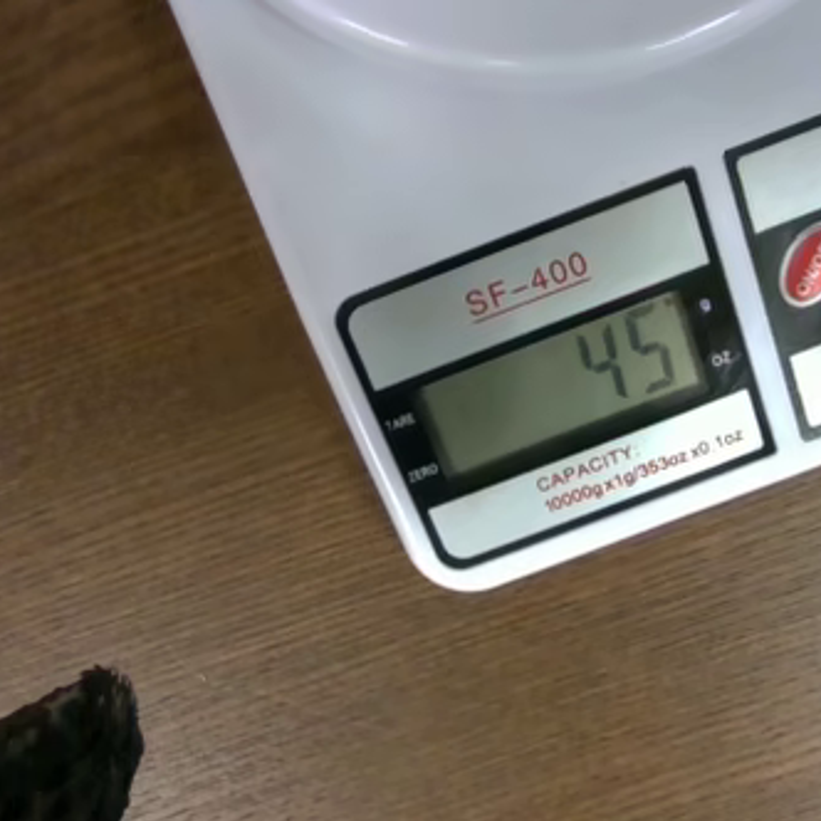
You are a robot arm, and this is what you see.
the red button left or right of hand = right
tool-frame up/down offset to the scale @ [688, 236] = 43 millimeters up
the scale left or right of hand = right
